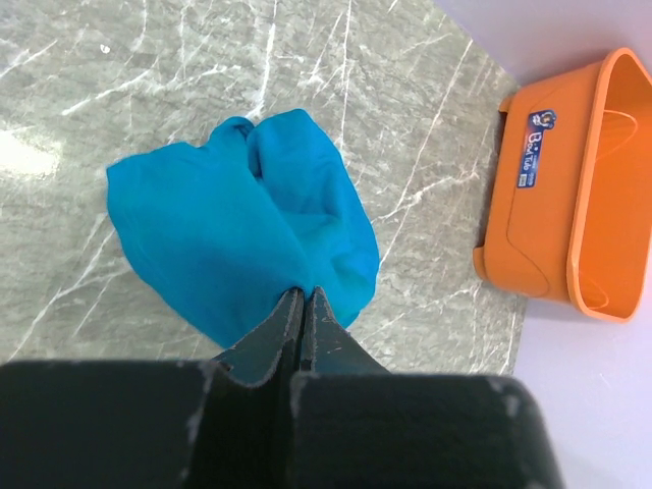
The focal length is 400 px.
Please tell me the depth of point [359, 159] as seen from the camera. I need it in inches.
around 19.8 inches
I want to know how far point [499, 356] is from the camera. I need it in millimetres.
around 732 millimetres
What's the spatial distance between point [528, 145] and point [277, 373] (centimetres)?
around 64.2 centimetres
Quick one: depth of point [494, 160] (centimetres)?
around 67.4 centimetres
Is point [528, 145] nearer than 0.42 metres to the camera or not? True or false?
false
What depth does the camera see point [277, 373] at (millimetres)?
around 74 millimetres
